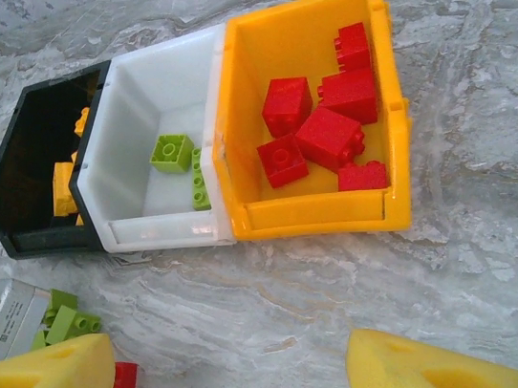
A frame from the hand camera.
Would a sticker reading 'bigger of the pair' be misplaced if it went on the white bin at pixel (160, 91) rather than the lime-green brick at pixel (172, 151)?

No

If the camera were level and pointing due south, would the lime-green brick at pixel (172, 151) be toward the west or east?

East

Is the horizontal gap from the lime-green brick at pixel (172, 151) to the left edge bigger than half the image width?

No

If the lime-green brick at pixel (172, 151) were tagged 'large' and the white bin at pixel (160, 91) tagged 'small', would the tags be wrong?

Yes

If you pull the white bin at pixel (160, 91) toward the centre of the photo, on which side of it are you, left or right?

Right

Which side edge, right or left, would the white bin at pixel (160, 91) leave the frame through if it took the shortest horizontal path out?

Left

